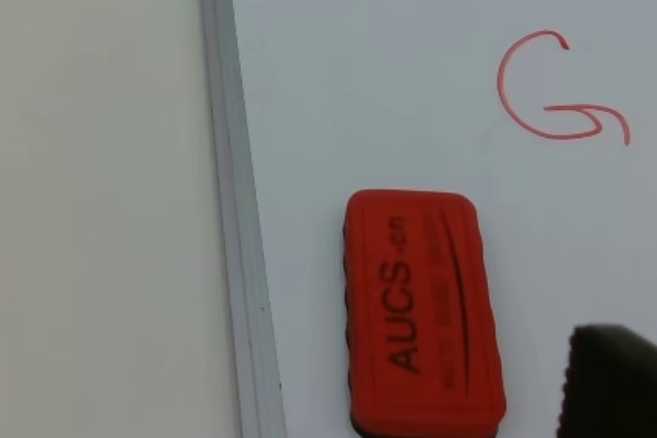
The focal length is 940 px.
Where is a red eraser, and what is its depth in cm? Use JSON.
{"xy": [421, 314], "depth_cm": 37.4}
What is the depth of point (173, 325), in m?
0.40
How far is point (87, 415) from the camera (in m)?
0.37
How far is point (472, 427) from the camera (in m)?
0.35
